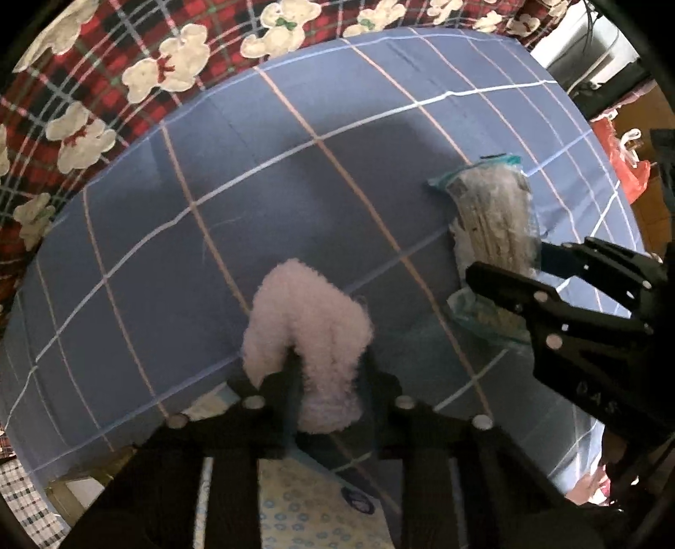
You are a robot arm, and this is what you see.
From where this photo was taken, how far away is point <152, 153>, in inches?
5.5in.

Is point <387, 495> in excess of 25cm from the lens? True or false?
False.

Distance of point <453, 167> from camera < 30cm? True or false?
True.

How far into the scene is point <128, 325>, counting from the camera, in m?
0.130m.

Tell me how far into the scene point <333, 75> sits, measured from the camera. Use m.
0.152m.

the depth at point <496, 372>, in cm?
13.9cm.

